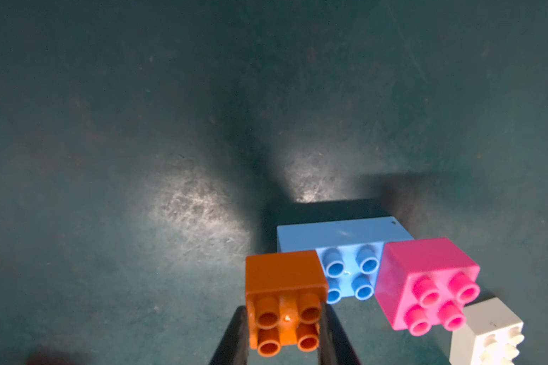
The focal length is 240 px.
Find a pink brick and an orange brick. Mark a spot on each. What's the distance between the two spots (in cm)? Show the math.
Pink brick: at (427, 286), depth ~ 9.1 cm
Orange brick: at (285, 284), depth ~ 8.3 cm
Gap across the image ~ 5.5 cm
Depth gap = 9.1 - 8.3 = 0.8 cm
Straight-line distance = sqrt(gap across the image**2 + depth gap**2) = sqrt(5.5**2 + 0.8**2) = 5.6 cm
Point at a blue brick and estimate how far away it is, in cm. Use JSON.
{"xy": [346, 243], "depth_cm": 10.7}
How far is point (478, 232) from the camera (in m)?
0.13
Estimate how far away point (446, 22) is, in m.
0.09
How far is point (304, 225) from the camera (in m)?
0.12
